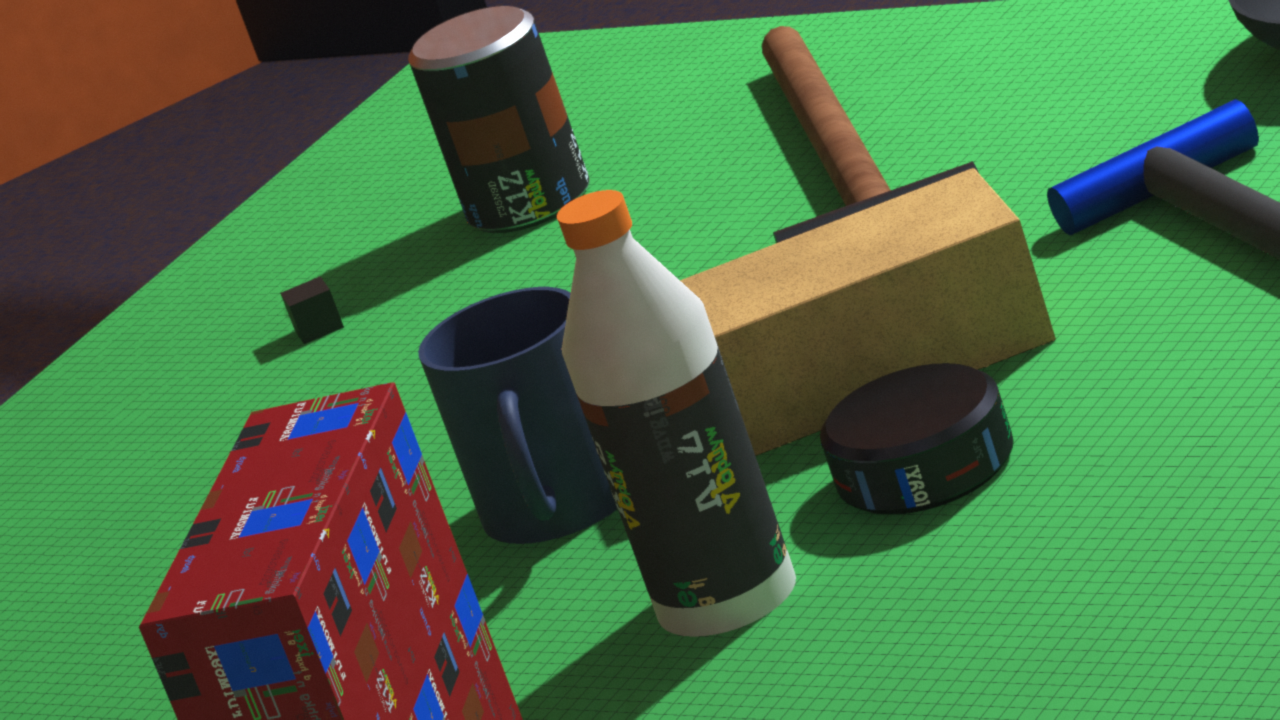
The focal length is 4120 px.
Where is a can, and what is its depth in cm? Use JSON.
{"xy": [499, 119], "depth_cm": 228.5}
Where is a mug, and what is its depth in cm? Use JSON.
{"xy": [517, 416], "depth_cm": 190.6}
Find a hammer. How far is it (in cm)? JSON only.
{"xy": [1178, 180], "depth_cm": 204.6}
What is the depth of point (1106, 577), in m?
1.763
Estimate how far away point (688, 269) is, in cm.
219.5
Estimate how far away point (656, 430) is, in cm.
178.3
